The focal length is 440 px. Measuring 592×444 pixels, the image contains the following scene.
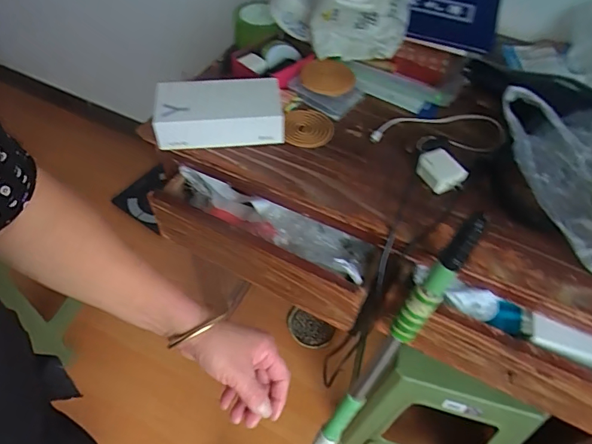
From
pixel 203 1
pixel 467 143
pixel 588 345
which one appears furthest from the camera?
pixel 203 1

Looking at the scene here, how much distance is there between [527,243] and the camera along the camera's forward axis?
1.937 ft

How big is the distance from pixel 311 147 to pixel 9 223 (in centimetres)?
43.2

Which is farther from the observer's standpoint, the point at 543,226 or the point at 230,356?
the point at 543,226

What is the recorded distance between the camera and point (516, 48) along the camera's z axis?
87.5 cm

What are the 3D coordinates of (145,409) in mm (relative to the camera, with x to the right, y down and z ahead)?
(-419, 523, 1228)

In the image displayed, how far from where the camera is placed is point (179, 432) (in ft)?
3.94

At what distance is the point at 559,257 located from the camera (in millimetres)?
576

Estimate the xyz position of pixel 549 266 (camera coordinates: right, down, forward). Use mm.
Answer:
(330, 58, 573)

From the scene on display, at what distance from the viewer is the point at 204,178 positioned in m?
0.74

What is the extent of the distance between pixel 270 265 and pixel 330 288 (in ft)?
0.34

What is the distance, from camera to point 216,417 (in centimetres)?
121.8

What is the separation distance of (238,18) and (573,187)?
66.6cm

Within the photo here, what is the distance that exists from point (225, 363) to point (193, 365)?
36.29 inches

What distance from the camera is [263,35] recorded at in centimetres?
85.3

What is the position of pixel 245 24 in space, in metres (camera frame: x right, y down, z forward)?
(-0.100, -0.390, 0.870)

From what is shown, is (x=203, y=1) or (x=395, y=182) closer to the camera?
(x=395, y=182)

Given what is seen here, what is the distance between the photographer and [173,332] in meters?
0.42

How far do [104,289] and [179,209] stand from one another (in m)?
0.30

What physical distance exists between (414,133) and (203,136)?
33.7 cm

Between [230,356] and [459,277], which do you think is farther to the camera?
[459,277]

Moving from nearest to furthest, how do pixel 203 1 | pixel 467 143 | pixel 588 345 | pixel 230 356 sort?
1. pixel 230 356
2. pixel 588 345
3. pixel 467 143
4. pixel 203 1

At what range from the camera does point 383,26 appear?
0.67 m
